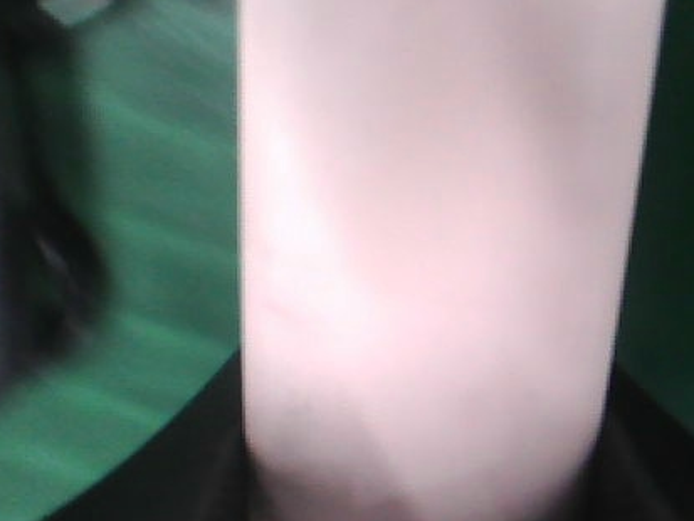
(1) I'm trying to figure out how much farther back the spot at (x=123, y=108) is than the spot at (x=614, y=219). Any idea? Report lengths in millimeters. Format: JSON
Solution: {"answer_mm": 52}
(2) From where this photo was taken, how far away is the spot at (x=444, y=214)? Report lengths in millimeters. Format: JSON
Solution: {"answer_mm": 86}
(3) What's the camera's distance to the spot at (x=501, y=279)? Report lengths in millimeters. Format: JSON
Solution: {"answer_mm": 89}
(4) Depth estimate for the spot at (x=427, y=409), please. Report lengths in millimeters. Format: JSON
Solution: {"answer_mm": 93}
